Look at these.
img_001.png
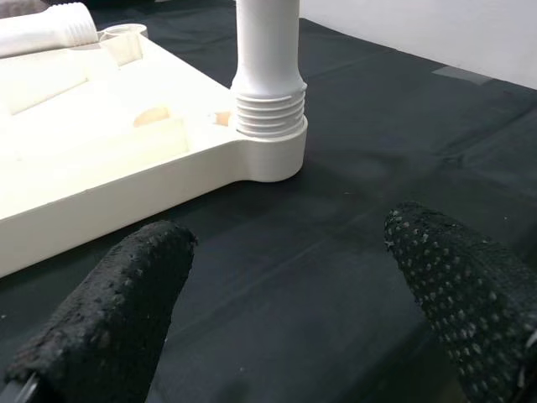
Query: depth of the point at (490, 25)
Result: 399 millimetres.
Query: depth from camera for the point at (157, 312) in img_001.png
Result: 76 millimetres.
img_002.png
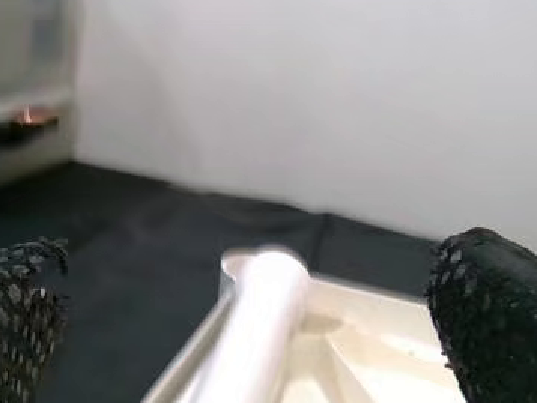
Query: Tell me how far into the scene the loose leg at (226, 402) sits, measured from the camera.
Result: 239 millimetres.
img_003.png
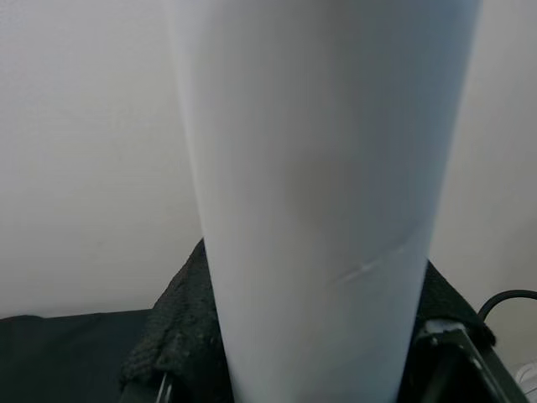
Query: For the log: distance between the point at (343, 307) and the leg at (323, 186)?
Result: 23 millimetres.
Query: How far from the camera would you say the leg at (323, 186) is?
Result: 52 millimetres.
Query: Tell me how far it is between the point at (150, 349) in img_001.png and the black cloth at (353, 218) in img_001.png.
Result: 181 millimetres.
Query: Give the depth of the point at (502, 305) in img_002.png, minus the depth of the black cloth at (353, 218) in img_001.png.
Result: -150 millimetres.
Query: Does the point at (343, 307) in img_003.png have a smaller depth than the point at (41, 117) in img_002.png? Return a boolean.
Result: True
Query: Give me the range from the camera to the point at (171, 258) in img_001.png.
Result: 87 millimetres.
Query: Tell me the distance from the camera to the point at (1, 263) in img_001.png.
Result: 190 millimetres.
